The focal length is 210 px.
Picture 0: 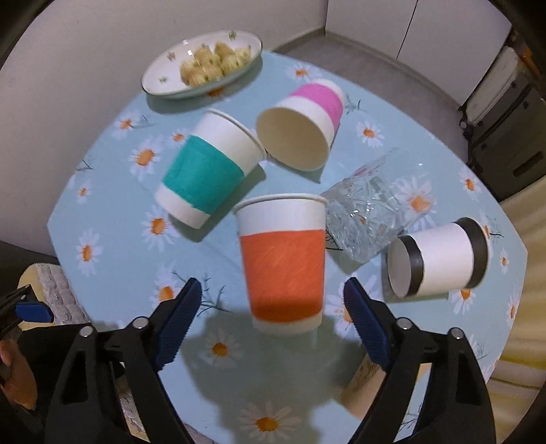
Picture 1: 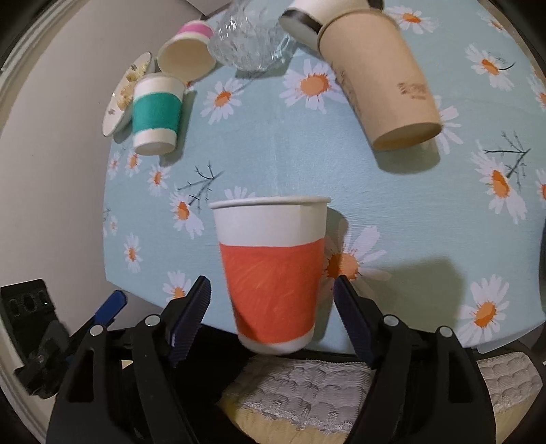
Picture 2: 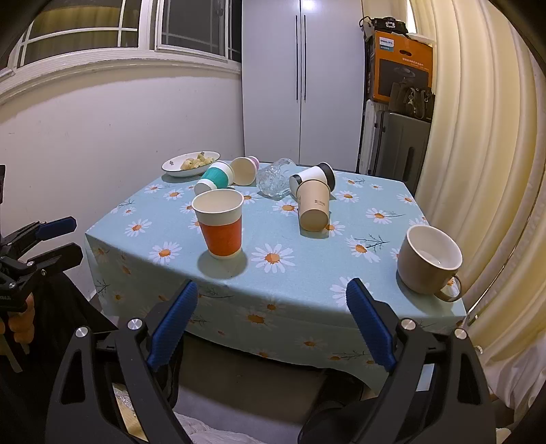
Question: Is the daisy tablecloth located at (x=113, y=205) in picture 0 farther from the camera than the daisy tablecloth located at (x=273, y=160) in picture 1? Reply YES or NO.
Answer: YES

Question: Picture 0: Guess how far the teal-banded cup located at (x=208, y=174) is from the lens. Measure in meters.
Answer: 0.158 meters

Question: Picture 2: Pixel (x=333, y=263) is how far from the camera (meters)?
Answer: 0.310 meters

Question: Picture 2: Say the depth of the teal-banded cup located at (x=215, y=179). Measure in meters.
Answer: 0.459 meters

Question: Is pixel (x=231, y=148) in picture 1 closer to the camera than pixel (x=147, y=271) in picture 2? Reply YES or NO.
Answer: YES

